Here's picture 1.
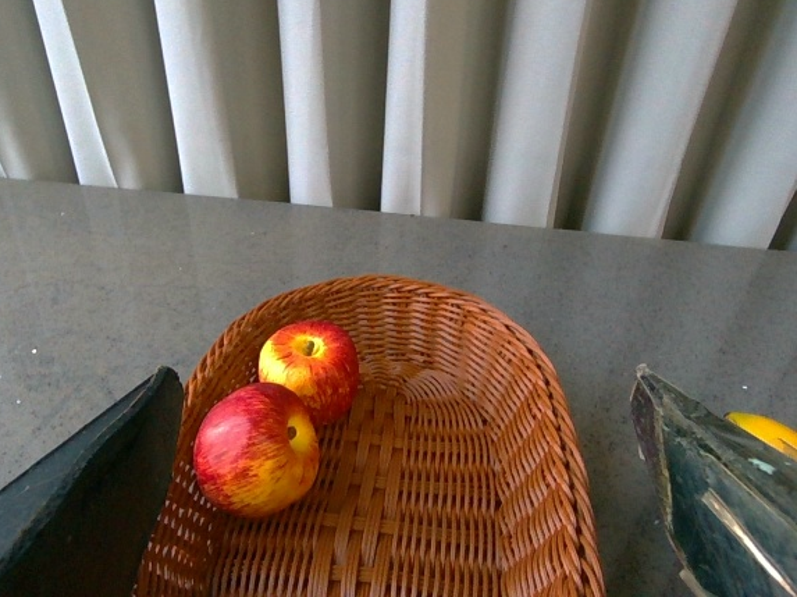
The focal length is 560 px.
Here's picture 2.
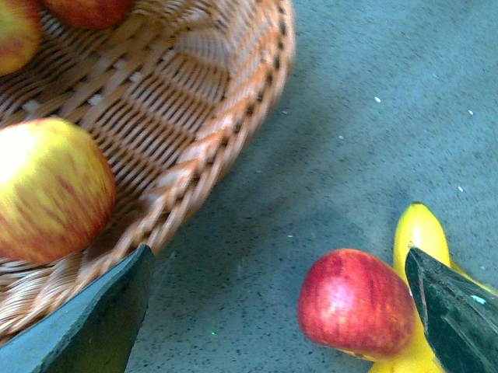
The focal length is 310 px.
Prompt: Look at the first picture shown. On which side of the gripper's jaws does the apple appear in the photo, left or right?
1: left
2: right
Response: 1

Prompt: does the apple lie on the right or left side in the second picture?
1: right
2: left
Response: 2

